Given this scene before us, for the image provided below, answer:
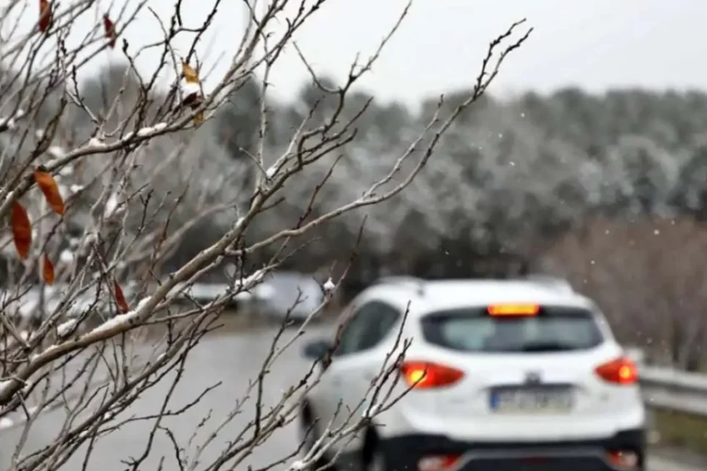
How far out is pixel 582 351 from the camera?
49.7ft

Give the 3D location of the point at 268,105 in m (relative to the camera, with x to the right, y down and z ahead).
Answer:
(-0.22, -0.33, 6.72)

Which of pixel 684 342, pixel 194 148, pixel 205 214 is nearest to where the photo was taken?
pixel 205 214

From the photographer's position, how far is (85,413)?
12.4 m

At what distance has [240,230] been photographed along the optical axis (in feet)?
17.8

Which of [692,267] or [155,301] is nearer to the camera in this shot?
[155,301]

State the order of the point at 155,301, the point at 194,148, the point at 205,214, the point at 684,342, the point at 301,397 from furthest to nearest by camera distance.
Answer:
1. the point at 684,342
2. the point at 194,148
3. the point at 205,214
4. the point at 301,397
5. the point at 155,301

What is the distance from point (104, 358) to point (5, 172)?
153cm

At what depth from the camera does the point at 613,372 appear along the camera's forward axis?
15.1 metres

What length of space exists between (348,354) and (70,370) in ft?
33.8

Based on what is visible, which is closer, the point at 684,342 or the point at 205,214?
the point at 205,214

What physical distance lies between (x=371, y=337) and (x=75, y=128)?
215 inches

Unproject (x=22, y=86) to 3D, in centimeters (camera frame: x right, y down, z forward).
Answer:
(-99, -45, 792)

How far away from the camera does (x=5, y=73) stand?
9.22 m

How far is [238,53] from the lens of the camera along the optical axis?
20.3ft

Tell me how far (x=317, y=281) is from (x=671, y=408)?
52.2 feet

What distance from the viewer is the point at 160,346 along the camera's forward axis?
741 centimetres

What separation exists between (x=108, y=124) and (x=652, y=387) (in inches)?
492

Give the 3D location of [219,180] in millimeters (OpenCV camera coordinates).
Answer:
(-611, -248, 11968)

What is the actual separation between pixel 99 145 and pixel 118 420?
21923 millimetres

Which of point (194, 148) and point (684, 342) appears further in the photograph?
point (684, 342)

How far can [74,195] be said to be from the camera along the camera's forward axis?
761 centimetres

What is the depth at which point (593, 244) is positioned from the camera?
171 feet
